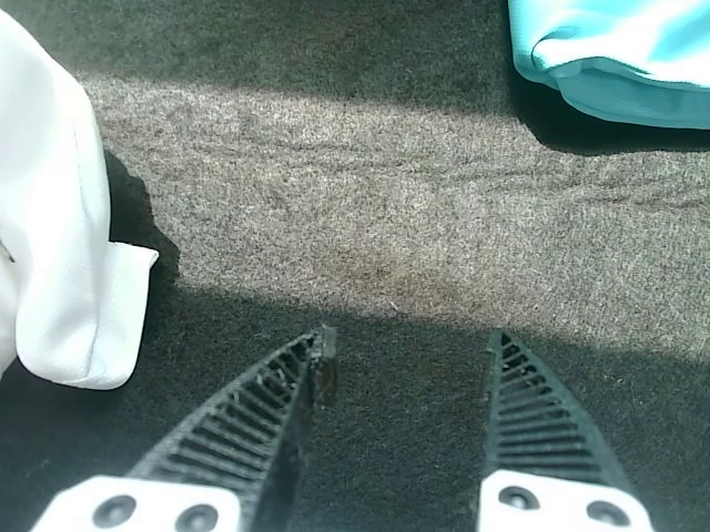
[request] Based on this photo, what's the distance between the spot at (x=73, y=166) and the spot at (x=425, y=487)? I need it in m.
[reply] 0.170m
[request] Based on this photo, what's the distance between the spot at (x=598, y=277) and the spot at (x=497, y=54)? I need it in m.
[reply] 0.110m
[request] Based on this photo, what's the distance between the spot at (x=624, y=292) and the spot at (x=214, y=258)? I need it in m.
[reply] 0.172m
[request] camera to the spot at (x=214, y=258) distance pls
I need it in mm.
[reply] 213mm
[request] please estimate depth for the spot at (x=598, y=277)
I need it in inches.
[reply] 8.4in
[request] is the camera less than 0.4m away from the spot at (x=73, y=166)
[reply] yes
